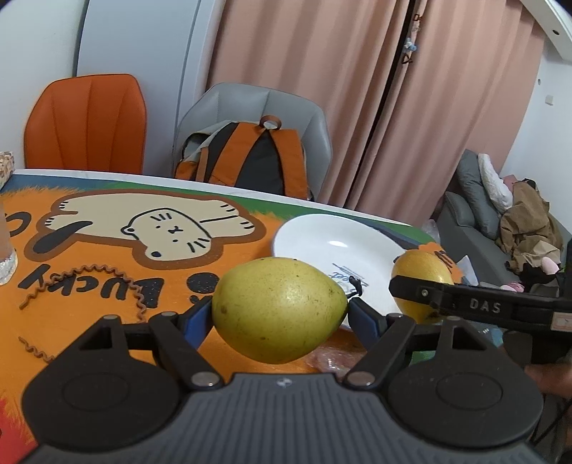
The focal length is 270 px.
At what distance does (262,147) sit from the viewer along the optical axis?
70.2cm

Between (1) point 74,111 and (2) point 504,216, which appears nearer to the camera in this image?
(1) point 74,111

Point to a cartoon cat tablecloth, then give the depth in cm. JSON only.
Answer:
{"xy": [89, 271], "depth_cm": 23.7}

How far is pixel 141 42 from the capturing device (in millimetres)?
676

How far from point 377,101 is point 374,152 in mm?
333

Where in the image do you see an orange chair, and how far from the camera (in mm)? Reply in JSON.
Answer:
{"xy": [85, 121], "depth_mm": 693}

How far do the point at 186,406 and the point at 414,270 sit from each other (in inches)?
8.32

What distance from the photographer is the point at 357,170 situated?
5.461 feet

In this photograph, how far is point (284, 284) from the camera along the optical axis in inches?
4.75

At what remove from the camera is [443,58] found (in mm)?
1167

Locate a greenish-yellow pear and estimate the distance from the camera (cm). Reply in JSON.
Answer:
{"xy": [279, 309], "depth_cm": 11.5}

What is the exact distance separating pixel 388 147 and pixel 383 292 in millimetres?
1466

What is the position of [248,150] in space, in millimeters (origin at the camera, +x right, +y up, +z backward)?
(-91, 236, -685)

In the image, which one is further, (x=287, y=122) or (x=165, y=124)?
(x=165, y=124)

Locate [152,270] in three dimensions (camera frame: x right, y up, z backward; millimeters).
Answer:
(-145, -37, -270)

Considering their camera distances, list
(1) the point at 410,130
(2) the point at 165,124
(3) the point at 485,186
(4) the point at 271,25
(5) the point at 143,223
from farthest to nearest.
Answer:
(3) the point at 485,186 > (1) the point at 410,130 > (4) the point at 271,25 > (2) the point at 165,124 > (5) the point at 143,223

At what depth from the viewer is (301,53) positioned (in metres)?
1.17

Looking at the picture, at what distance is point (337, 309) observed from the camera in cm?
12.6

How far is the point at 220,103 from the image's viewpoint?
2.420 feet

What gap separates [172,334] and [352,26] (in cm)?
161.9
